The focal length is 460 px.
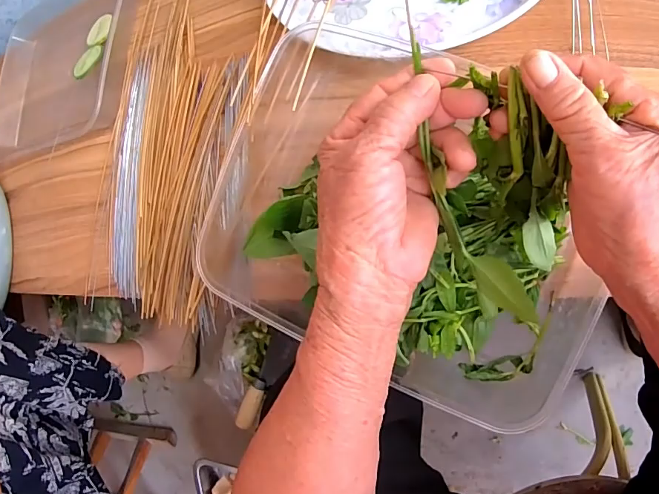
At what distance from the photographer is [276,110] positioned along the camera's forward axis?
1.482ft

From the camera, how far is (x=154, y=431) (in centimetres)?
95.5

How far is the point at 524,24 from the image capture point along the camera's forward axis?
385mm

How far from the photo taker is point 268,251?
0.42 m

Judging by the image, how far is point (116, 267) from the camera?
57.4 cm

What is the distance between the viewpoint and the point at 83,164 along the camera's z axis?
23.83 inches

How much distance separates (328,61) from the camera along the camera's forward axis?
0.44 meters

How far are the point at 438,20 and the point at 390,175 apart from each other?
288 millimetres

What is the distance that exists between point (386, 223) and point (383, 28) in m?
0.30

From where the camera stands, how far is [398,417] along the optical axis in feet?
1.23

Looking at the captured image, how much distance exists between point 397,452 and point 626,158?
0.30 m

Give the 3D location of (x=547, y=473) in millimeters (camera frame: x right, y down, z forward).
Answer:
(361, 397, 651)

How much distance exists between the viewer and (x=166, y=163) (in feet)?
1.73

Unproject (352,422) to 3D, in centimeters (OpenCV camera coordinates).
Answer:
(1.0, 9.6, 23.9)

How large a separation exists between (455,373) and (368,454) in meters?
0.17

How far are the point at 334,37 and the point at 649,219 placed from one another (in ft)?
1.13

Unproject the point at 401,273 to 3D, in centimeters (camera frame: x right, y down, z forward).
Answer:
(3.7, 1.4, 23.1)

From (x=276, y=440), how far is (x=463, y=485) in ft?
1.99
